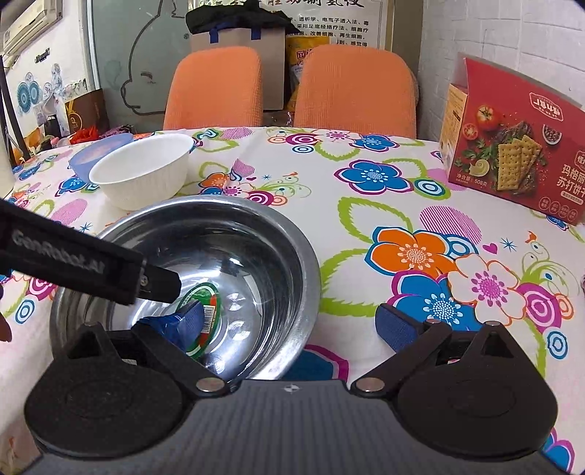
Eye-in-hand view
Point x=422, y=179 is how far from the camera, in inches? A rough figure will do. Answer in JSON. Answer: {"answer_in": 11}
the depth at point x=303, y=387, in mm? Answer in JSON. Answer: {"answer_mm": 56}
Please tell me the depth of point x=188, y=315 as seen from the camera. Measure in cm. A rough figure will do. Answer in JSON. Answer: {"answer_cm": 11}
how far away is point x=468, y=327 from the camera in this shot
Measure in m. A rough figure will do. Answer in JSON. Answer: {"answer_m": 0.14}
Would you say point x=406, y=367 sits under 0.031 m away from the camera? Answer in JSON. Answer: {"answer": false}
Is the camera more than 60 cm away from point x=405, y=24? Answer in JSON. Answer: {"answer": true}
